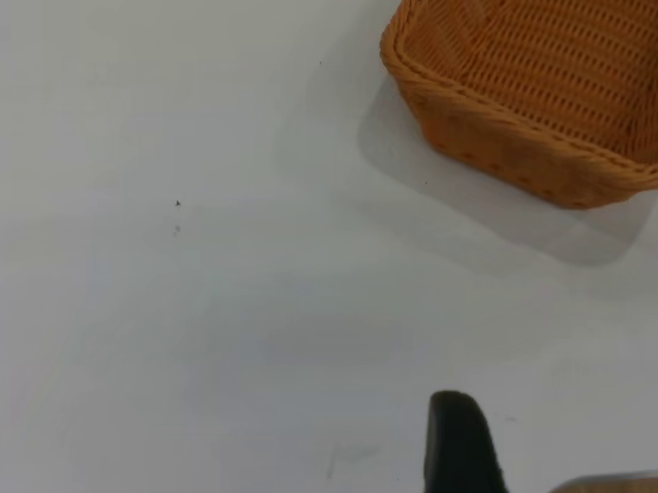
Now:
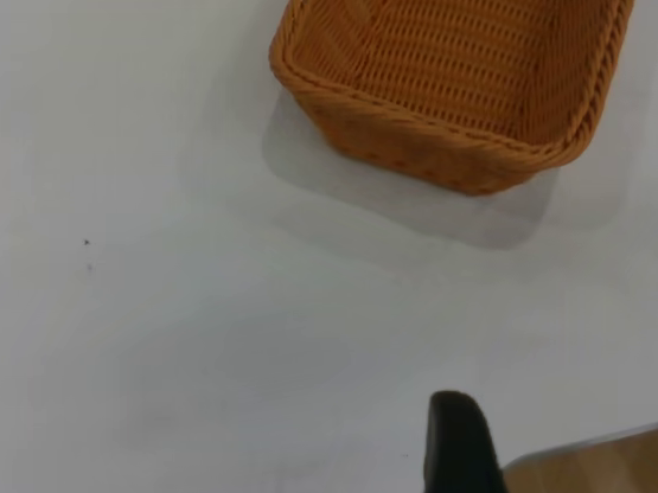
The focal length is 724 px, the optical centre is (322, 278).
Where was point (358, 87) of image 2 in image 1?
[464, 84]
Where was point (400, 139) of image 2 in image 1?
[500, 140]
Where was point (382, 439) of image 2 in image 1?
hidden
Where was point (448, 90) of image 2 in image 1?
[555, 99]
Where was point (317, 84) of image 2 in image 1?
[424, 76]
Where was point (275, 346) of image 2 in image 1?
[344, 330]
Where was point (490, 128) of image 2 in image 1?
[594, 142]
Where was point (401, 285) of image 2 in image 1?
[478, 288]
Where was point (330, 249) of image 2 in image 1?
[411, 243]
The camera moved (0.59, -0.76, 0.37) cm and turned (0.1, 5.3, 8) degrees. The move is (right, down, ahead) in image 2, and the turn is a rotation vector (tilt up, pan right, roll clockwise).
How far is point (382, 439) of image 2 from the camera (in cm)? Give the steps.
Same point in image 1: hidden, so can't triangulate
Depth by eye ≈ 40.3 cm
